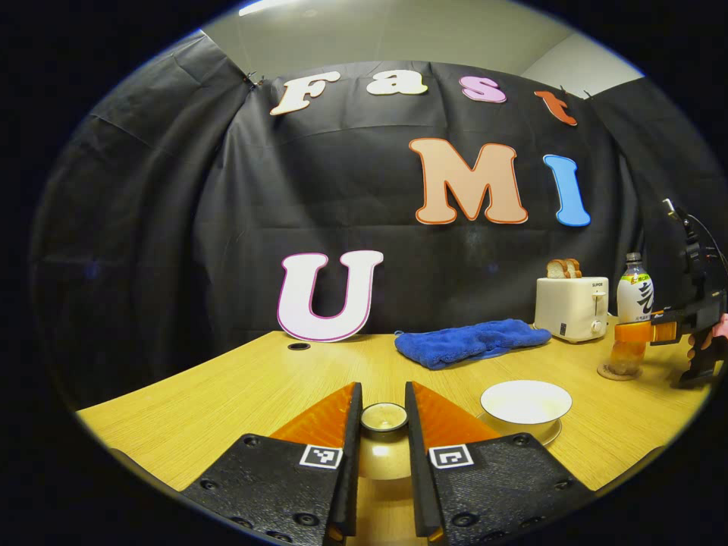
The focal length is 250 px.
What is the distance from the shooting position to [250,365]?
36.2 centimetres

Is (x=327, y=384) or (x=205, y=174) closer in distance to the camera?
(x=327, y=384)

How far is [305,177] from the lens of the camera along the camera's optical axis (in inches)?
26.34

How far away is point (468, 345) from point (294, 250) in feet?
1.715

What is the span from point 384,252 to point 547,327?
49.0 cm

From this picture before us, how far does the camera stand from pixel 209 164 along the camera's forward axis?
1.829 feet

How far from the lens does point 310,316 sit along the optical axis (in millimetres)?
579

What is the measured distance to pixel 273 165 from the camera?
2.191 ft

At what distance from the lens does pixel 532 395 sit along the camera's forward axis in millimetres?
133

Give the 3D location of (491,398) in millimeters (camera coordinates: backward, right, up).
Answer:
(-152, 101, -116)

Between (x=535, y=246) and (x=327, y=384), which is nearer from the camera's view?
(x=327, y=384)

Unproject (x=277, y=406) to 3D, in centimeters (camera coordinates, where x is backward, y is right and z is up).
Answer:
(-23.5, -10.6, -17.7)

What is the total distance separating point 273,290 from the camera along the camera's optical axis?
2.122ft

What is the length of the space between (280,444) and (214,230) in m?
0.688

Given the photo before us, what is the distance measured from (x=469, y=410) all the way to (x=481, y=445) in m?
0.200

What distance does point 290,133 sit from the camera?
0.679 meters

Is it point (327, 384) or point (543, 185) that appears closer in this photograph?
point (327, 384)

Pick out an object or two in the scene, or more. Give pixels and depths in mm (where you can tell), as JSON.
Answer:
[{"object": "blue cloth", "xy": [468, 341], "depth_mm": 384}, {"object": "table", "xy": [240, 387], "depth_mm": 270}, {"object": "coaster", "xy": [616, 372]}, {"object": "teacup lid", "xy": [384, 417], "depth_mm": 106}, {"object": "open teacup", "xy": [525, 403], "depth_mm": 126}]
